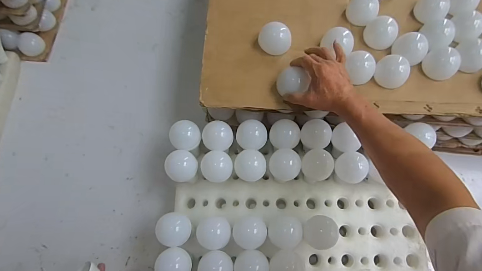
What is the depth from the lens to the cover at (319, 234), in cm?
51.2
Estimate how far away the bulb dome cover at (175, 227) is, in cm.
50.5
